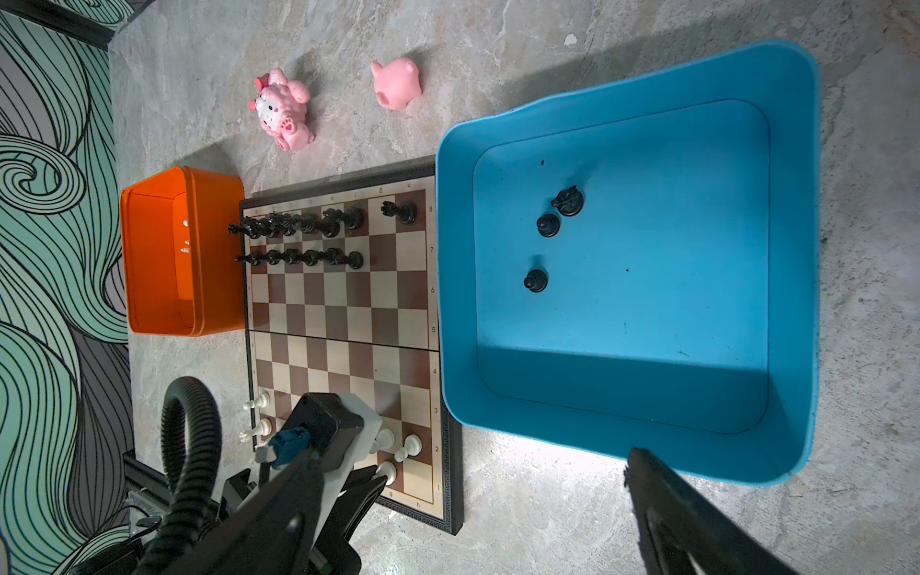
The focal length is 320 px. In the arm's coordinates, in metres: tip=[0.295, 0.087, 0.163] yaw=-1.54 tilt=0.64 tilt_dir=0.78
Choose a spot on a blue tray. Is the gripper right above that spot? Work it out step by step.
Blue tray: at (796, 248)
Spot straight below the gripper: (566, 355)
Offset right in the image: about 0.109 m
Offset up in the image: about 0.063 m
Image right, in the arm's axes = (cos(yaw), sin(yaw)) = (cos(-1.54), sin(-1.54)) = (0.031, -1.000)
Image up, in the arm's axes = (-sin(yaw), cos(yaw)) = (1.000, 0.031)
Move = offset right * image right + offset up * image up = 0.109 * (0.031, -1.000) + 0.063 * (1.000, 0.031) = (0.066, -0.107) m
Target = tip + move = (0.295, 0.087) + (0.066, -0.107) = (0.361, -0.020) m
Length of the move = sqrt(0.066^2 + (-0.107)^2) = 0.126 m
Lined up (within 0.02 m)? 0.126 >= 0.02, so no
